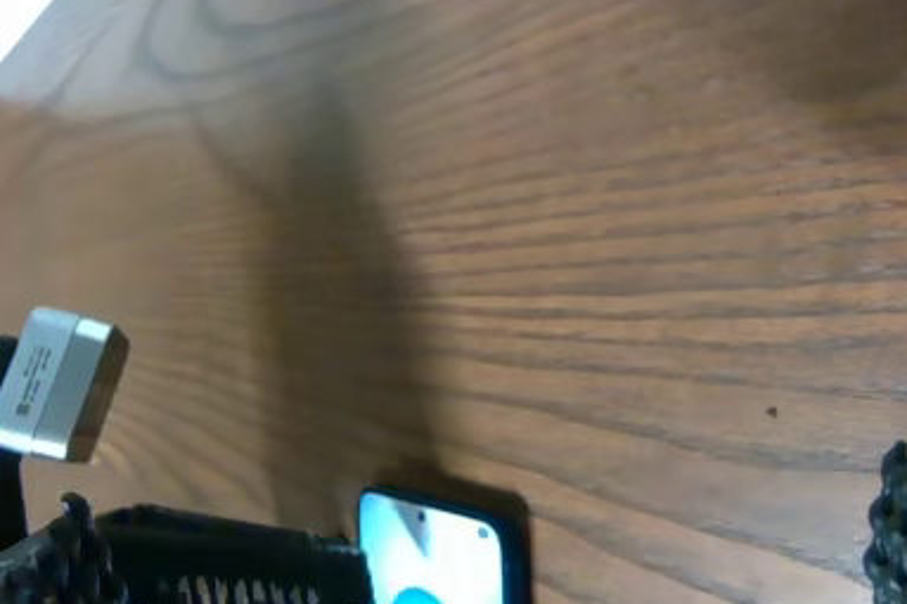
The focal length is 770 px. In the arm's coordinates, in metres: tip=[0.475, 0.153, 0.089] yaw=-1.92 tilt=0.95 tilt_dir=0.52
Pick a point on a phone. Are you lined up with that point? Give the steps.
Phone: at (444, 550)
Going straight down, the gripper lands at: (807, 485)
Offset right in the image ≈ -0.110 m
Offset up in the image ≈ -0.031 m
Image right, in the arm's axes = (cos(yaw), sin(yaw)) = (cos(-1.92), sin(-1.92)) = (-0.342, -0.940)
Image up, in the arm's axes = (-sin(yaw), cos(yaw)) = (0.940, -0.342)
Move = offset right * image right + offset up * image up = -0.110 * (-0.342, -0.940) + (-0.031) * (0.940, -0.342) = (0.008, 0.114) m
New position = tip + move = (0.475, 0.153) + (0.008, 0.114) = (0.483, 0.267) m
Distance to move = sqrt(0.008^2 + 0.114^2) = 0.114 m
Lined up (within 0.02 m)? 0.114 >= 0.02, so no
